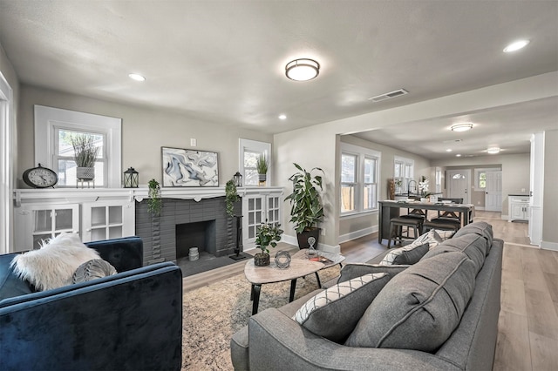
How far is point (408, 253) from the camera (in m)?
1.67
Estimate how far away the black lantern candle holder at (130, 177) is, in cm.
346.9
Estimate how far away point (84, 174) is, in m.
3.04
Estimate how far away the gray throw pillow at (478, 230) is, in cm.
202.5
